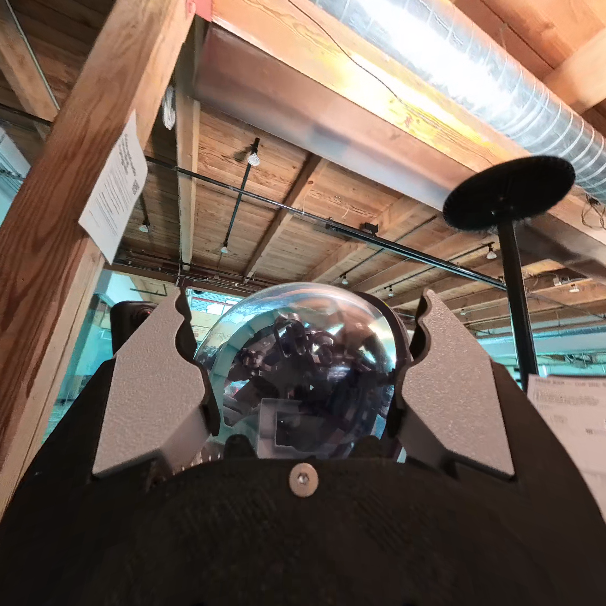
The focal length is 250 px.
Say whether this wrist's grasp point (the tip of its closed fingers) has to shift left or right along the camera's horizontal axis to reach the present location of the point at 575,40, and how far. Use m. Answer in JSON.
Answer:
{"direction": "right", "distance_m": 1.816}

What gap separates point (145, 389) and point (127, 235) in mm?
5679

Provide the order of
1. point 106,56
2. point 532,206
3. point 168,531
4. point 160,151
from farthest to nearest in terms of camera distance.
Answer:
point 160,151, point 532,206, point 106,56, point 168,531

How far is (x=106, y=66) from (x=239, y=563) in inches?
51.84

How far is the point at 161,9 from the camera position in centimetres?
97.8

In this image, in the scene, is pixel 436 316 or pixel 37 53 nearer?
pixel 436 316

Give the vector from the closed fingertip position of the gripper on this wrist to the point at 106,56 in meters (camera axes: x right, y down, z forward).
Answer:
(-0.660, -0.813, 0.699)

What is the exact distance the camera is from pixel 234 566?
40 mm

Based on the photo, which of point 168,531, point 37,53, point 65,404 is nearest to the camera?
point 168,531

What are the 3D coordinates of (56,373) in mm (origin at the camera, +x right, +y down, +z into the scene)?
(-662, 191, 684)

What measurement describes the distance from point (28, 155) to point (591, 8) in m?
5.154

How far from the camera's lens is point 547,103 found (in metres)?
1.388

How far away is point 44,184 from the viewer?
69.2cm

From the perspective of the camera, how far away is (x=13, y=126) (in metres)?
2.644

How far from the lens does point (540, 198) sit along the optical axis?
0.967 metres

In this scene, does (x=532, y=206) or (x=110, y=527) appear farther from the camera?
(x=532, y=206)

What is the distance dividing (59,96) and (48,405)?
3.128 m

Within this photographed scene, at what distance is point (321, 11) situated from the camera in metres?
1.263

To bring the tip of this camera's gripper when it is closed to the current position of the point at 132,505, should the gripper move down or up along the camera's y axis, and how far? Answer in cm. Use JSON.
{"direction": "down", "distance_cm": 5.3}

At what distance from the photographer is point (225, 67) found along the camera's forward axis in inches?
51.59

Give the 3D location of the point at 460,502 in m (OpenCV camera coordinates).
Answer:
(0.029, 0.037, 0.047)

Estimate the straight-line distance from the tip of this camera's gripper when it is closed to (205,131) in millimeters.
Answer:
3117

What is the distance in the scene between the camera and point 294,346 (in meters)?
0.146

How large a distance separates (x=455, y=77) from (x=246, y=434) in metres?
1.821

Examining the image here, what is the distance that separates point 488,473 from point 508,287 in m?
1.110

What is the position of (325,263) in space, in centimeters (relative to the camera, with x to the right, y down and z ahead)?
(43.3, -76.0, 488.1)
